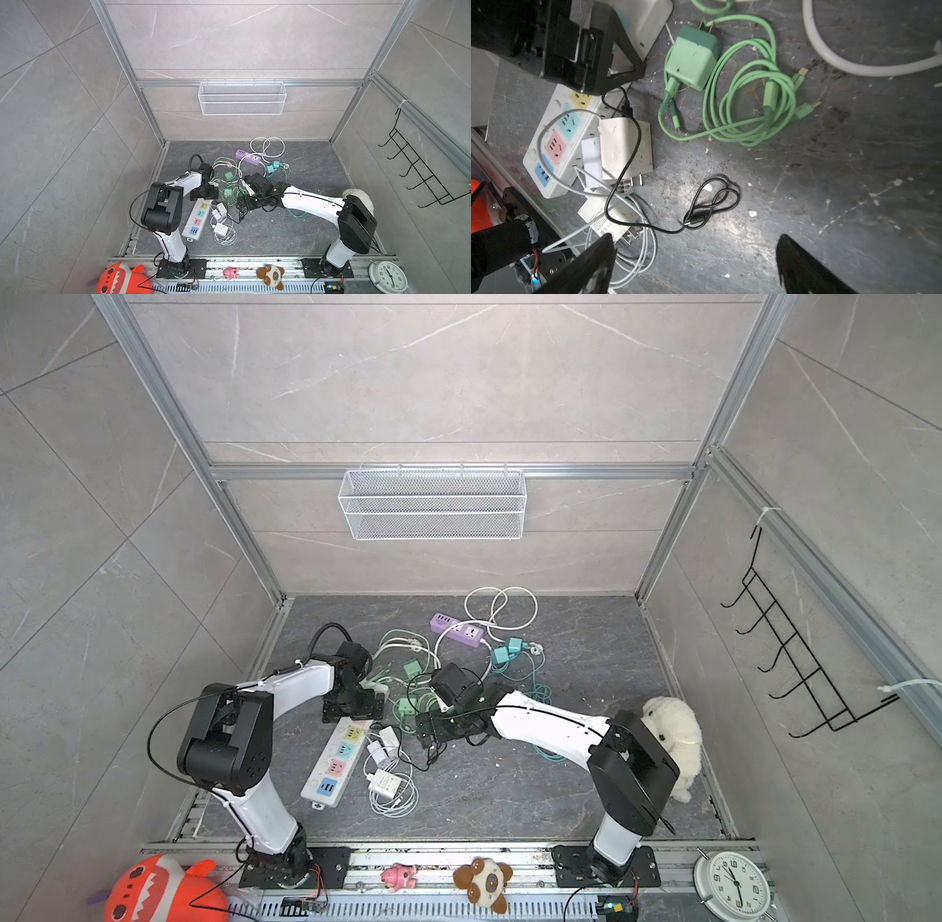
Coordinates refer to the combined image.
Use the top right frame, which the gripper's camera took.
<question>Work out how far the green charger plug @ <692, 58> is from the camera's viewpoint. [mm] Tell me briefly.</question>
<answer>The green charger plug @ <692, 58> sits 153 mm from the camera.</answer>
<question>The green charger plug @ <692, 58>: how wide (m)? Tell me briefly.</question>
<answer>Side to side, the width of the green charger plug @ <692, 58> is about 0.044 m.</answer>
